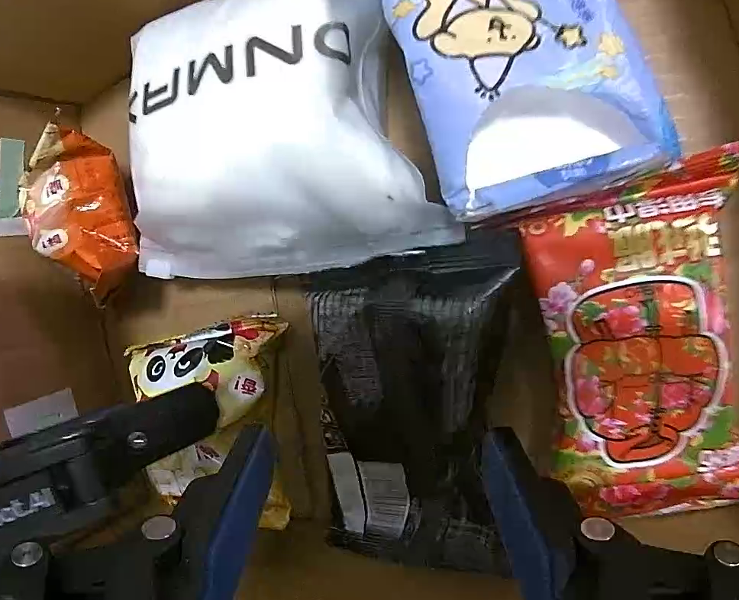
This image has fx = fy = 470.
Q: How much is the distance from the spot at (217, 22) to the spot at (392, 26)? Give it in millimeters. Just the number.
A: 56
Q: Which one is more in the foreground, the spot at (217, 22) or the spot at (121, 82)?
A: spot at (217, 22)
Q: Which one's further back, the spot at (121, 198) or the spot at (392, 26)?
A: spot at (121, 198)
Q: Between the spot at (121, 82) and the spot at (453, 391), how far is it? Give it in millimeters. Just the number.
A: 227
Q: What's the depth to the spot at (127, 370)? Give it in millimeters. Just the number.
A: 231
